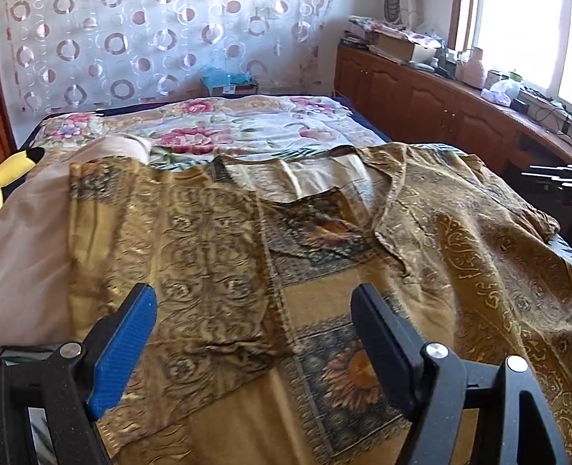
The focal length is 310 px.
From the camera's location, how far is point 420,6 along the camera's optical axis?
1529mm

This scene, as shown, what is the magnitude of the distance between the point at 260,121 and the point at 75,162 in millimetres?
967

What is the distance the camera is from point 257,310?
0.681 ft

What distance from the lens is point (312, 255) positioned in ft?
0.836

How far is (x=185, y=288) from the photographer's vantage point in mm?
210

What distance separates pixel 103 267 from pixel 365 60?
6.705ft

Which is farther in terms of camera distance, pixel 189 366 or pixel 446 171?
pixel 446 171

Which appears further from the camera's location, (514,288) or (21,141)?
(21,141)

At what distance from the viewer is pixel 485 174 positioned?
433 millimetres

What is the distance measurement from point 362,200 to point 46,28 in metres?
1.983

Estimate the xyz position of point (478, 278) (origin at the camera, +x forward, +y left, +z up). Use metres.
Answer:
(0.239, -0.175, -0.043)

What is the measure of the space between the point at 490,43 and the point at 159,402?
85.73 inches

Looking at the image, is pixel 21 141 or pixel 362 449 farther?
pixel 21 141

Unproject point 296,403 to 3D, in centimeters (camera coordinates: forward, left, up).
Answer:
(15.8, -0.8, -9.8)

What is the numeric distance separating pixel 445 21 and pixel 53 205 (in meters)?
2.158

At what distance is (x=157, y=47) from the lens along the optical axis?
4.890 ft

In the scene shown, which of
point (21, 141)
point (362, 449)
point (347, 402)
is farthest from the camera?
point (21, 141)

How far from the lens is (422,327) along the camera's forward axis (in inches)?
7.99

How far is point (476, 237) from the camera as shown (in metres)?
0.277

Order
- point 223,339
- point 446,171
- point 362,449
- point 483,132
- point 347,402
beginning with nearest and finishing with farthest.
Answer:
point 362,449 → point 347,402 → point 223,339 → point 446,171 → point 483,132

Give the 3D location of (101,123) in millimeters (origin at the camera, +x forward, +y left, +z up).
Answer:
(994, 708, 417)

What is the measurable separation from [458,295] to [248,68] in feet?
6.484

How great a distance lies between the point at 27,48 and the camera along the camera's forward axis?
108.7cm
